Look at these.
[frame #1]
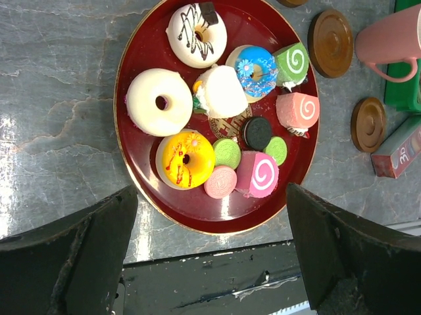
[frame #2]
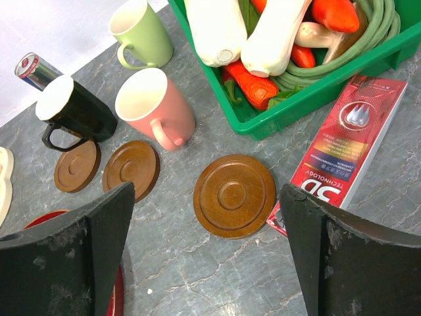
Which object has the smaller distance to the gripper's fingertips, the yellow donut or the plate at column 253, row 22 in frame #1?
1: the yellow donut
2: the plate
1
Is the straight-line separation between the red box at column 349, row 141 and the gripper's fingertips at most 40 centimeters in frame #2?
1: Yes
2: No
1
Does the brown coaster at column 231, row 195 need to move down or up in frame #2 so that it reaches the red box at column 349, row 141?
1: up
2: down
1
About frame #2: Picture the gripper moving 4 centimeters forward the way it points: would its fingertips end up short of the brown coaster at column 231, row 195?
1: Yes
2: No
1
